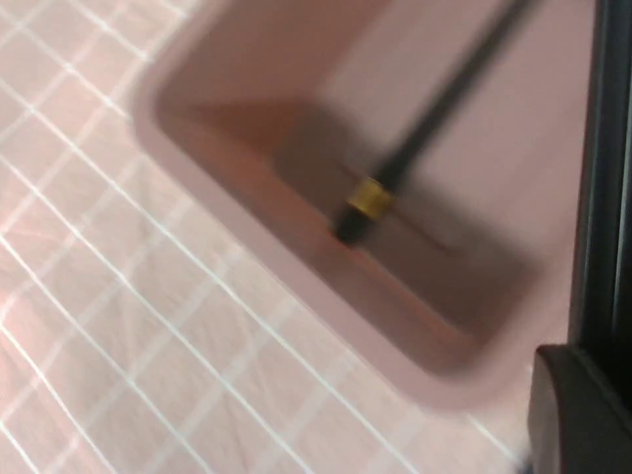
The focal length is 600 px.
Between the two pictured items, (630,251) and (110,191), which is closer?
(630,251)

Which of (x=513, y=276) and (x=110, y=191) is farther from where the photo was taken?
(x=110, y=191)

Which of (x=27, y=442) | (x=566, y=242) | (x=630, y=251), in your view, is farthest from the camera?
(x=27, y=442)

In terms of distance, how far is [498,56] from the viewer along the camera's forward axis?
332 millimetres

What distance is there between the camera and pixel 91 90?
410 mm

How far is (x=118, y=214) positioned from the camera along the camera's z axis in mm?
377

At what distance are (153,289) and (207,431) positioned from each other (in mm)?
88

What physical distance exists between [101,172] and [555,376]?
344 millimetres

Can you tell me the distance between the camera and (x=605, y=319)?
0.378ft

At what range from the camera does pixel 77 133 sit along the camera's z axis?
40.4 centimetres

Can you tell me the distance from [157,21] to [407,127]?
0.632 ft

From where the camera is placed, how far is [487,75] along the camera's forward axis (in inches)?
13.03

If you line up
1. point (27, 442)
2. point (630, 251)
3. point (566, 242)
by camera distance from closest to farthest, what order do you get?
point (630, 251), point (566, 242), point (27, 442)

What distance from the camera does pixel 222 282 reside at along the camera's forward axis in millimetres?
345

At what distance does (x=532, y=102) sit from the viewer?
31.9 centimetres

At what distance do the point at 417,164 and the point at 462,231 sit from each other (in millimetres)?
46

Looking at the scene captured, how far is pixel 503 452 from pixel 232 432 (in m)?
0.140

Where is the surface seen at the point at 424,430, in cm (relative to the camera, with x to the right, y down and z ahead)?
(5.5, 9.8, 29.9)

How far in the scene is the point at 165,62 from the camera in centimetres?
29.5

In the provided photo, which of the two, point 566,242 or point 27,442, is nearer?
point 566,242

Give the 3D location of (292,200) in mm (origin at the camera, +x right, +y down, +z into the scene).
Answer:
(-13, -21, 343)

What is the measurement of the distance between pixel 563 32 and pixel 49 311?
341 millimetres

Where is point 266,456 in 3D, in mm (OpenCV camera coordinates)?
(-26, 116, 317)
